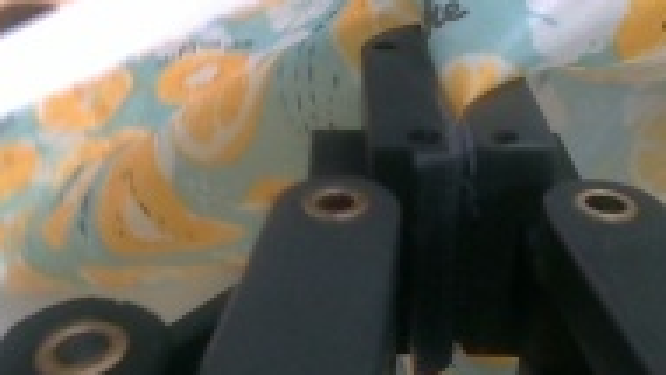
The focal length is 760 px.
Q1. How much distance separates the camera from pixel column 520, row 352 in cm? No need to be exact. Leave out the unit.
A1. 10

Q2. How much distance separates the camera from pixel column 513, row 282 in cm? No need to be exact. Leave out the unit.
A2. 9

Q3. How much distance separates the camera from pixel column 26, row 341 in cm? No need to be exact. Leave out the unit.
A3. 7

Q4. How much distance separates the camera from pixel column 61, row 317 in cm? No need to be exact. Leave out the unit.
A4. 7

